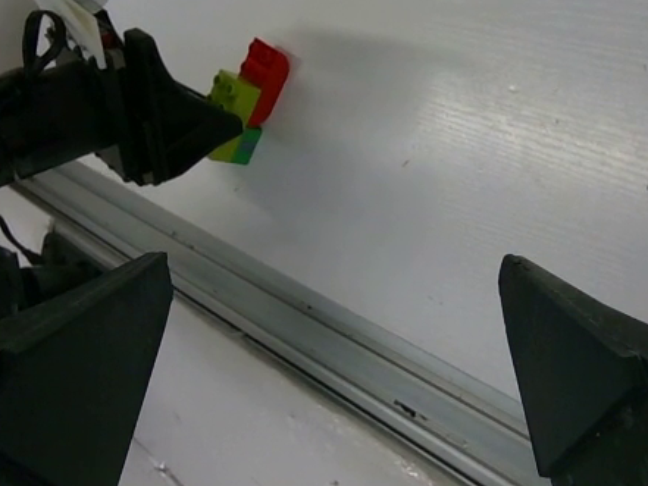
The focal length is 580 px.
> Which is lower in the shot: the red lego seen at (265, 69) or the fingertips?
The fingertips.
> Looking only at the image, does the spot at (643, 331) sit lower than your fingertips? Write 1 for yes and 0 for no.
1.
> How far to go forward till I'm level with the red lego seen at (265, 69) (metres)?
~0.268 metres.
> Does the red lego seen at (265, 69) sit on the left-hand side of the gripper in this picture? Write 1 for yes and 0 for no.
1
